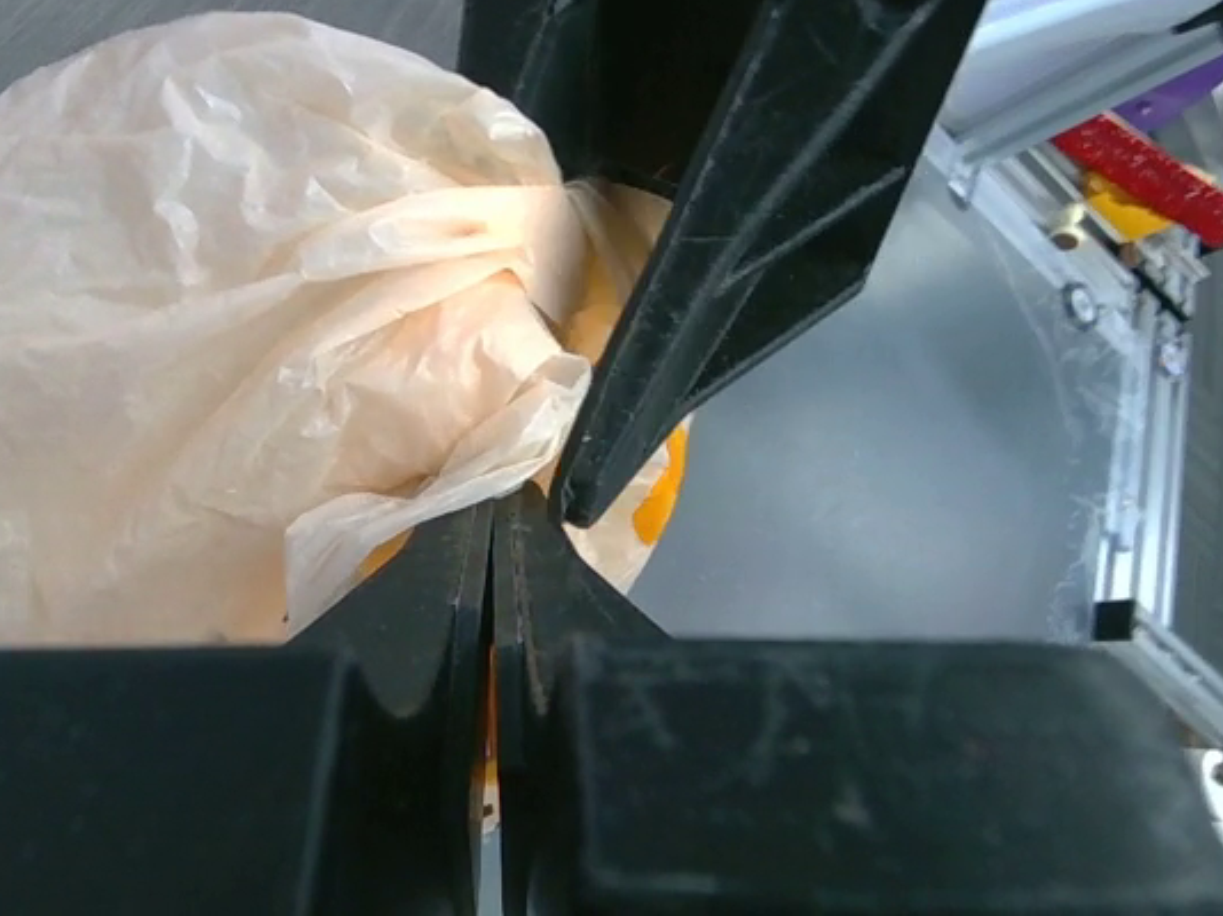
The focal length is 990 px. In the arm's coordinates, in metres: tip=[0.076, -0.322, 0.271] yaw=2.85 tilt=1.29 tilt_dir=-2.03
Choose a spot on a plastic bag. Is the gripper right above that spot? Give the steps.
Plastic bag: pixel (179, 360)
Spot straight below the gripper: (484, 490)
Offset right in the image ≈ -0.045 m
Offset up in the image ≈ 0.015 m
Image right, in the arm's axes = (cos(yaw), sin(yaw)) = (cos(2.85), sin(2.85)) = (-0.958, 0.287)
Image up, in the arm's axes = (-sin(yaw), cos(yaw)) = (-0.287, -0.958)
Move = offset right * image right + offset up * image up = -0.045 * (-0.958, 0.287) + 0.015 * (-0.287, -0.958) = (0.039, -0.027) m
Goal = tip + move = (0.076, -0.322) + (0.039, -0.027) = (0.115, -0.349) m
Length of the move = sqrt(0.039^2 + (-0.027)^2) = 0.047 m
Lined up (within 0.02 m)? 0.047 >= 0.02, so no
